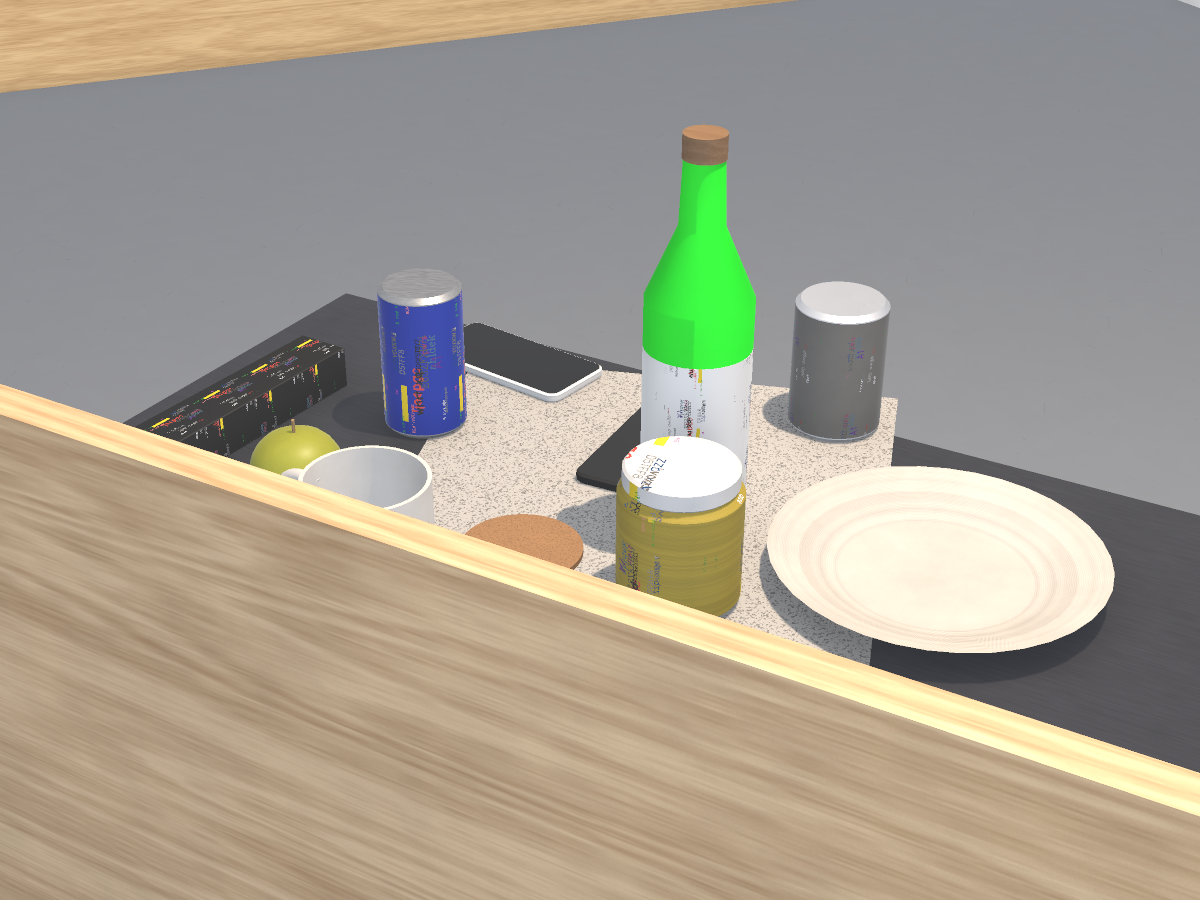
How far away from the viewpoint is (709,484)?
43.01 inches

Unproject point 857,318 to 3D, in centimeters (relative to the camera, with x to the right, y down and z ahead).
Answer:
(19.7, -10.1, 130.0)

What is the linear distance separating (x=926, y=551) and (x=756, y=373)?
5.568 feet

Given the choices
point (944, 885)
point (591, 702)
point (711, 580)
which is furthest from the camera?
point (711, 580)

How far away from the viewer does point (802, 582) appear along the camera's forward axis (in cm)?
115.0

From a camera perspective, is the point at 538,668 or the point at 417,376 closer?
the point at 538,668

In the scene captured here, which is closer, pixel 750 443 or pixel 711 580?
pixel 711 580

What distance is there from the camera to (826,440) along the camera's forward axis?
1.35 m

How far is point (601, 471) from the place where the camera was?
1.30 meters

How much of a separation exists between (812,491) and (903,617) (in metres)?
0.14

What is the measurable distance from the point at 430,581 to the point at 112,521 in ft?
0.54

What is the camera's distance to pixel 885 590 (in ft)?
3.82

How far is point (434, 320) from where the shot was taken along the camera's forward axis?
130.4cm

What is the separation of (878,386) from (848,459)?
0.06m

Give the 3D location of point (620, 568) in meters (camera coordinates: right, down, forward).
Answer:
(0.014, 0.079, 1.137)

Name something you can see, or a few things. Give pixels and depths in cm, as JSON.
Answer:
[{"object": "phone", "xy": [525, 364], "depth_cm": 145.3}, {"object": "plate", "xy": [940, 559], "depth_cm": 119.9}]

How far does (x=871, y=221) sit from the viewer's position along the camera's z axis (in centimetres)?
349.6

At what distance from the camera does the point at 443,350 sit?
1320 millimetres
